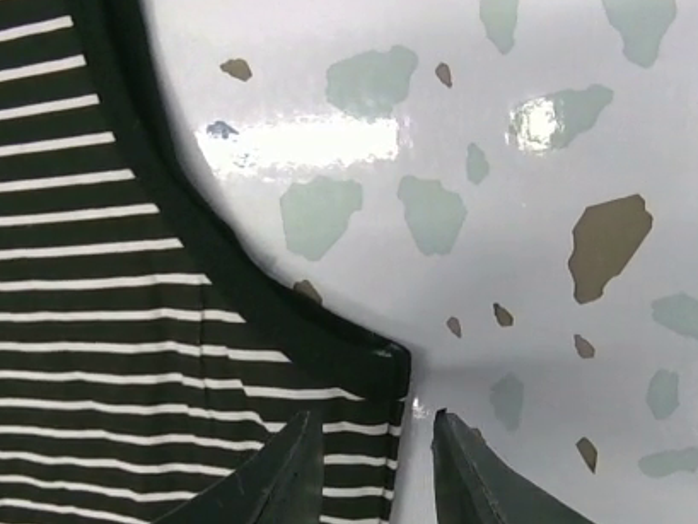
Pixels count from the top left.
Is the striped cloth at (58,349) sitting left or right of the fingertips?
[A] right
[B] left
B
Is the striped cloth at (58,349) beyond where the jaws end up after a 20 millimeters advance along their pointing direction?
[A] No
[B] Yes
B
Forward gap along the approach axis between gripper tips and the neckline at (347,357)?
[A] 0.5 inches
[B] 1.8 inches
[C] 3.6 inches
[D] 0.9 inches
D
